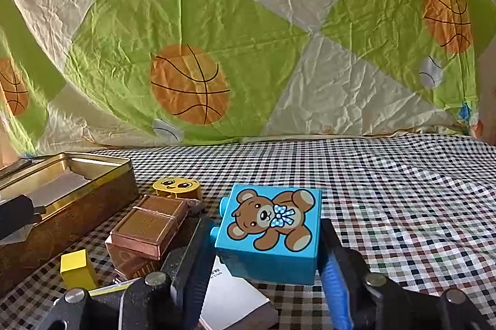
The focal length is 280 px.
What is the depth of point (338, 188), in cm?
34.2
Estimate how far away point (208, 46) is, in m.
0.476
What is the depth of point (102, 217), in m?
0.284
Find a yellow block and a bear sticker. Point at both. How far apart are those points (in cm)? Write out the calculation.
Yellow block: pixel (77, 269), depth ≈ 16.5 cm
Bear sticker: pixel (258, 214), depth ≈ 10.4 cm
Difference in the image plane ≈ 15.5 cm
Depth difference = 16.5 - 10.4 = 6.1 cm
Straight-line distance = √(difference in the image plane² + depth difference²) = √(15.5² + 6.1²) = 16.7 cm
